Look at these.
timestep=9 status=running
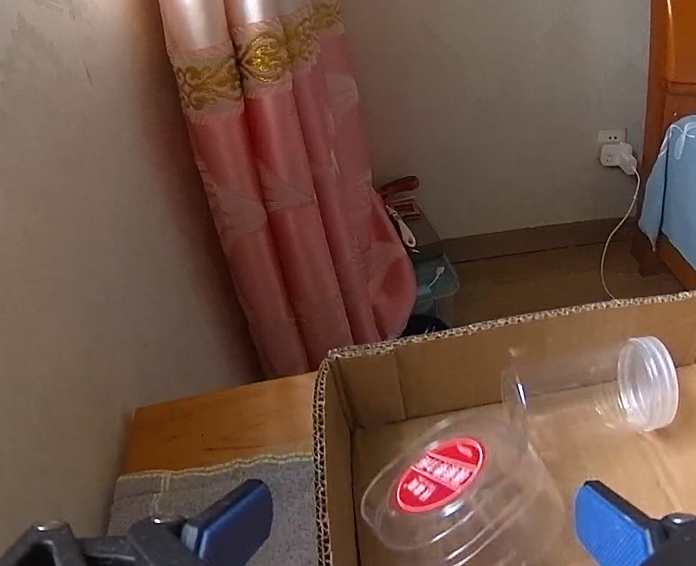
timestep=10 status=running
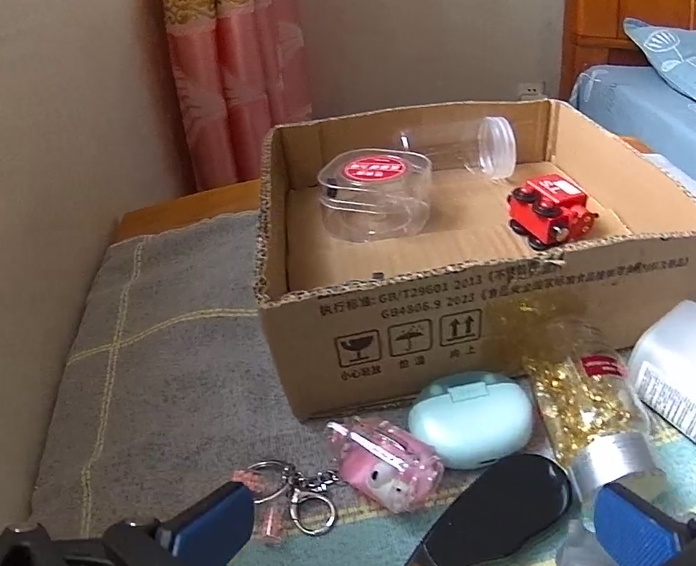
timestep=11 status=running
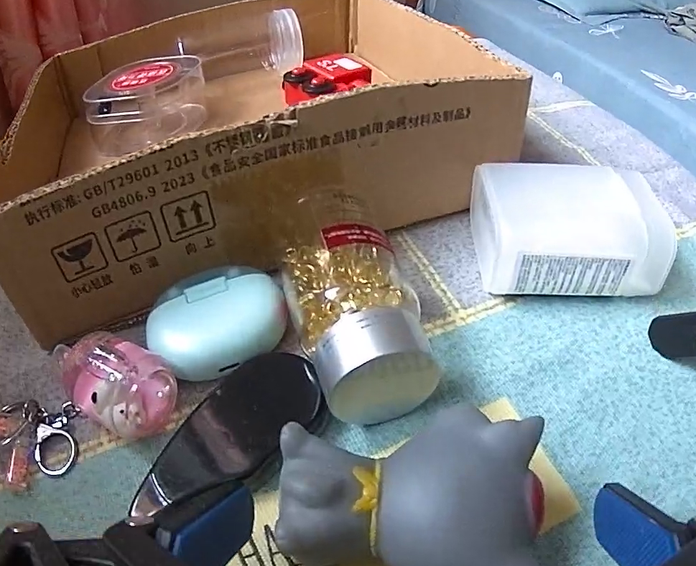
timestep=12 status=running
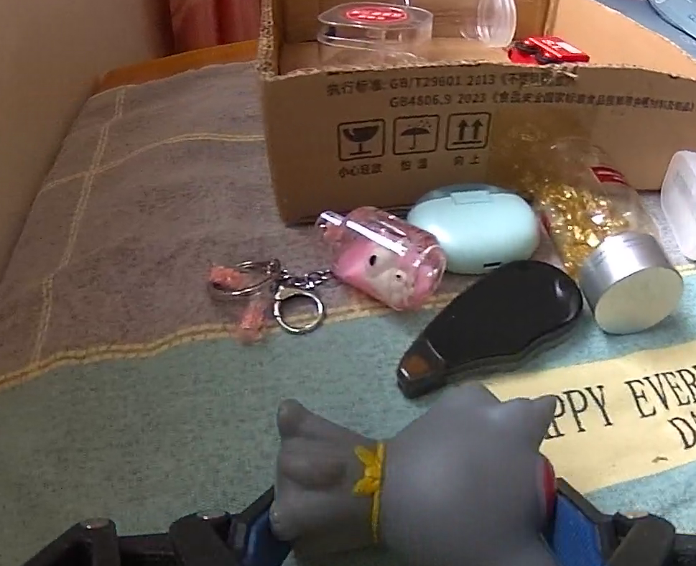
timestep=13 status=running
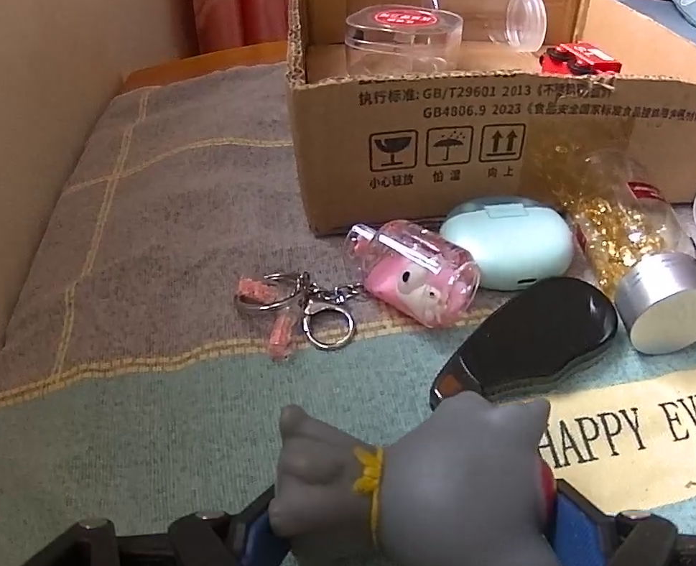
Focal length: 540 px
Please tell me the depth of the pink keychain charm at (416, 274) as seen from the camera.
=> 19.7 centimeters
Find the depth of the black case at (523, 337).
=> 18.8 centimeters
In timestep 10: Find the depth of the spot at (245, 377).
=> 29.3 centimeters
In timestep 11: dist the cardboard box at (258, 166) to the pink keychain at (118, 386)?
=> 9.8 centimeters
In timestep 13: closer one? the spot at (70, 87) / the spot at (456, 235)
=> The spot at (456, 235)
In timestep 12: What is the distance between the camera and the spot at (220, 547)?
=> 8.4 centimeters
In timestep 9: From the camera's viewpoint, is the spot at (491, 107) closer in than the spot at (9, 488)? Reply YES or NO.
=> NO
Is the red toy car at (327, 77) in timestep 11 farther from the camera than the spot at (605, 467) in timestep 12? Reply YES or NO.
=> YES
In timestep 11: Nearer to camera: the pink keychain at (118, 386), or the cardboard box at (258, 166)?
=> The pink keychain
